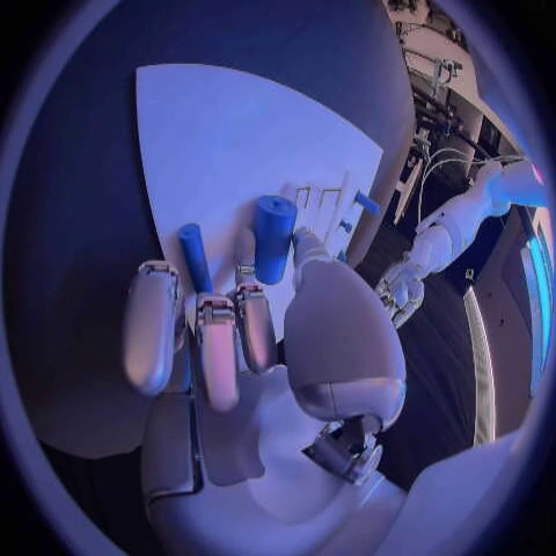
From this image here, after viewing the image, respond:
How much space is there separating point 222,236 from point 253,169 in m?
0.049

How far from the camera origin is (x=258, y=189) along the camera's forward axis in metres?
0.121

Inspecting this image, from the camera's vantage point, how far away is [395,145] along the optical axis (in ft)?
0.970

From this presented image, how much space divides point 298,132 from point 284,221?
71 mm

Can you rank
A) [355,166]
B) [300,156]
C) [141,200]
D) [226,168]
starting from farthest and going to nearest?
[355,166], [300,156], [226,168], [141,200]

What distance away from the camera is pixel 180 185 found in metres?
0.079

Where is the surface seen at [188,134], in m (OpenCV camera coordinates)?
(-0.050, -0.066, 0.067)

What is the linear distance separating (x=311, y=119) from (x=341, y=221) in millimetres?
164

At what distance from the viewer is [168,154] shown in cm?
6.5

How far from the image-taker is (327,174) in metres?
0.170

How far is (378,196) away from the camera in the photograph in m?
0.375

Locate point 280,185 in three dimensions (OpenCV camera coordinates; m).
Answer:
(0.005, -0.068, 0.135)

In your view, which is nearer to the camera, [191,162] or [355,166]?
[191,162]

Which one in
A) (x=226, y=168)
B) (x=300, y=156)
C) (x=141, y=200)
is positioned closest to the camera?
(x=141, y=200)

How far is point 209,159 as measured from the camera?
83 mm

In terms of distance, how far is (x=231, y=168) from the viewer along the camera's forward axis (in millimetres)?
97

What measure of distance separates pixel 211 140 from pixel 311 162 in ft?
0.341

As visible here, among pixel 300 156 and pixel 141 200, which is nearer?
pixel 141 200

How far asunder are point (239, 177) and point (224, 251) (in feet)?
0.167

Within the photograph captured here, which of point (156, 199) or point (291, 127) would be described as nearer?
point (156, 199)

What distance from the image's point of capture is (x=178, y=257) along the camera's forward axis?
101 mm

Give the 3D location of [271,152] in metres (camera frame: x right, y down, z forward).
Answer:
(-0.003, -0.080, 0.110)

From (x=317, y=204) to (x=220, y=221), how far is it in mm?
107
